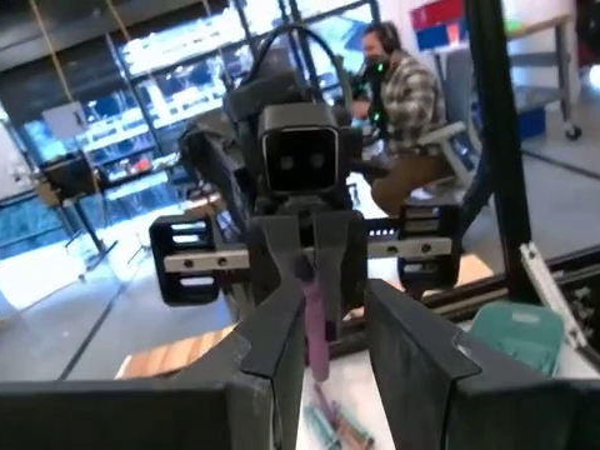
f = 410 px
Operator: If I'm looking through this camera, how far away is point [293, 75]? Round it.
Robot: Around 0.3 m
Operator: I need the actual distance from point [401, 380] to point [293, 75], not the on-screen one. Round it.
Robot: Around 0.3 m
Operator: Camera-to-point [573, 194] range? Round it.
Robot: Around 2.6 m
